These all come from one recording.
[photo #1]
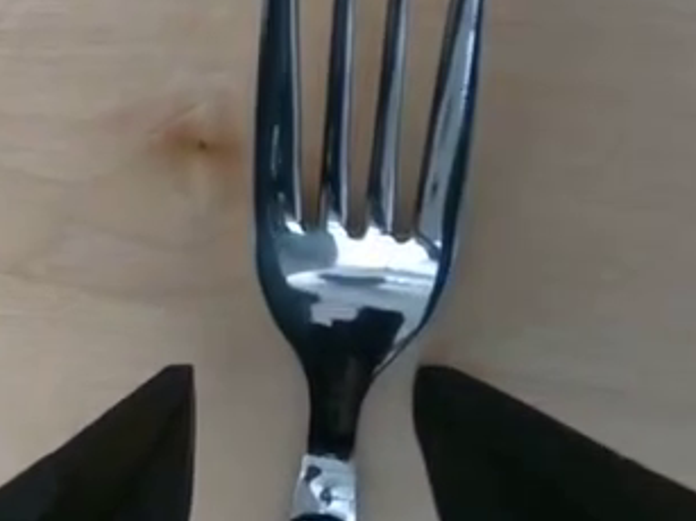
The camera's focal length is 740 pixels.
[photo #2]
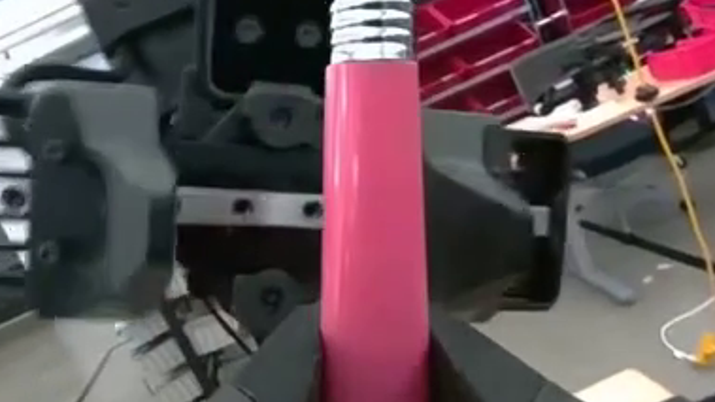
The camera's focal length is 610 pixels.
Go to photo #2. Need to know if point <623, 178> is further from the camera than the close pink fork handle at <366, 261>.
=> yep
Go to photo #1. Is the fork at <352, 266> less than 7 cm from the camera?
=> nope
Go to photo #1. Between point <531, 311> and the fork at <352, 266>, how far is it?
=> 2.9 cm or so.
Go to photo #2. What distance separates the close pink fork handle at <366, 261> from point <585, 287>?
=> Approximately 313.5 cm.
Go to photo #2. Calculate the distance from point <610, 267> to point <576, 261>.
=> Around 19.1 cm, point to point.
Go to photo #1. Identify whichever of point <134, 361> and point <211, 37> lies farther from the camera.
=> I'd go with point <134, 361>.
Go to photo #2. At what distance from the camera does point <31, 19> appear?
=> The camera is 429.8 cm from point <31, 19>.
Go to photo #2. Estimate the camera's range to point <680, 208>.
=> Depth: 340.7 cm.
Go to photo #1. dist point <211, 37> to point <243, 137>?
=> approx 1.4 cm
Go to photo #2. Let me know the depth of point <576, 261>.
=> Roughly 306.5 cm from the viewpoint.
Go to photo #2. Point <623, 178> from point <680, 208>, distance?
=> It comes to 36.7 cm.
